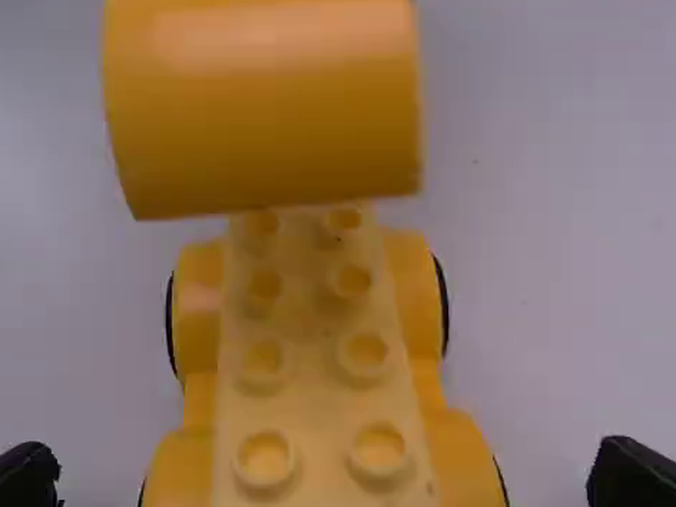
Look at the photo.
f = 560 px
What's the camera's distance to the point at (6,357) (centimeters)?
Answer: I'd estimate 13.9 centimeters.
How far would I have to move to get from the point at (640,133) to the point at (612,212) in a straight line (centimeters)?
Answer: Around 5.3 centimeters, point to point.
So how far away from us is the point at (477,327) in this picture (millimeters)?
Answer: Approximately 148 millimeters.
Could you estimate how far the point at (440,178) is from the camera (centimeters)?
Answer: It's roughly 19.3 centimeters from the lens.
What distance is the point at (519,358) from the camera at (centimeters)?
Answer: Approximately 14.1 centimeters.
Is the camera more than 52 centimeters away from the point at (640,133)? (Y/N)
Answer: N
